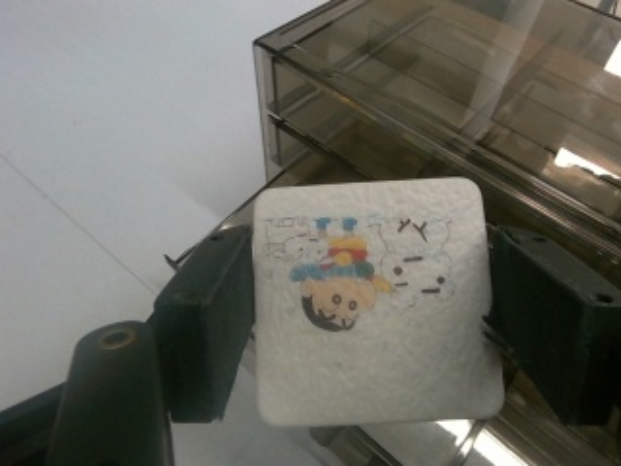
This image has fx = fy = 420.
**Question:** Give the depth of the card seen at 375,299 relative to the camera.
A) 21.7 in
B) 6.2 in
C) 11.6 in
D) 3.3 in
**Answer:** D

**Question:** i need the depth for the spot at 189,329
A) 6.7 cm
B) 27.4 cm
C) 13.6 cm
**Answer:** A

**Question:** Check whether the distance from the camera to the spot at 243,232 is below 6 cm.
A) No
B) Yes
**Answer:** A

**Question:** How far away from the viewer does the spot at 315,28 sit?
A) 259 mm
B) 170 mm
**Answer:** B

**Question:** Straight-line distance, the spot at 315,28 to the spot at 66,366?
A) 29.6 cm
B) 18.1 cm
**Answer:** B

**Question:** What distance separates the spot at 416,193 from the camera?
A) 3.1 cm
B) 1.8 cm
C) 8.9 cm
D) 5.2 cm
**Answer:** C

